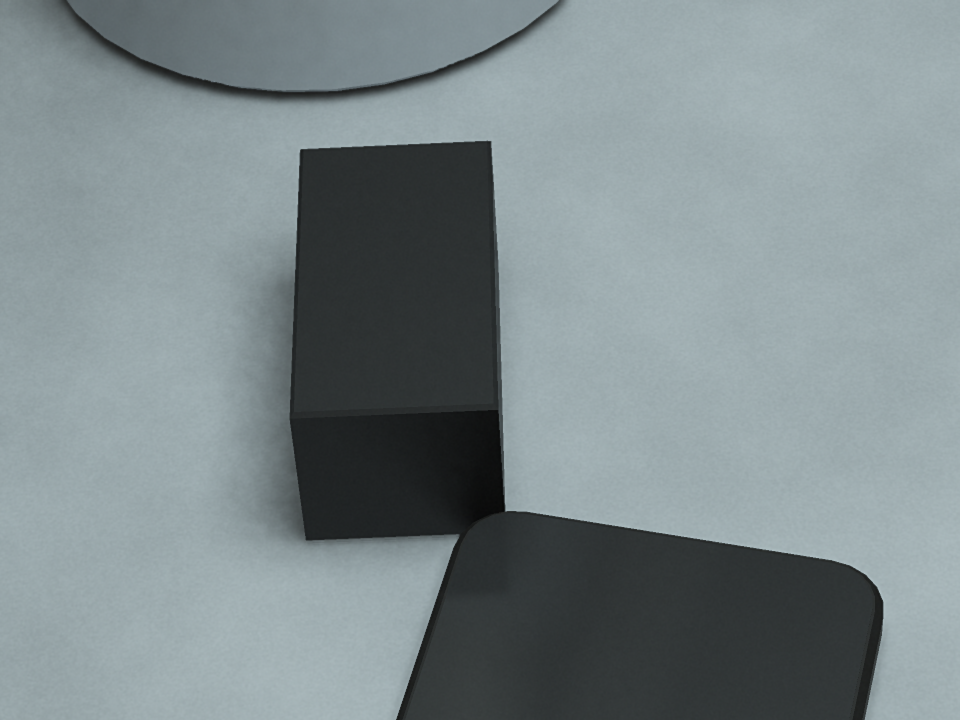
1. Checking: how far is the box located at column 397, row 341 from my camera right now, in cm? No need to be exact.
I'd say 54 cm.
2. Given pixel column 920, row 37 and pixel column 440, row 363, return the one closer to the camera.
Pixel column 440, row 363 sits closer.
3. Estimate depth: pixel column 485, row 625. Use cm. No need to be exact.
About 53 cm.
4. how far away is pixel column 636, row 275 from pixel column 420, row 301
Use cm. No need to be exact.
Somewhere around 7 cm.
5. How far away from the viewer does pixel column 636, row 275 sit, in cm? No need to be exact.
That's 60 cm.
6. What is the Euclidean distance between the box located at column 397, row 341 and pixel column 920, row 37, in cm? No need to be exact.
That's roughly 16 cm.
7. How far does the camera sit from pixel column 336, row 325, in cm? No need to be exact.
It's roughly 55 cm from the lens.
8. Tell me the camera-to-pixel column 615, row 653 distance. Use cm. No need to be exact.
It's 52 cm away.
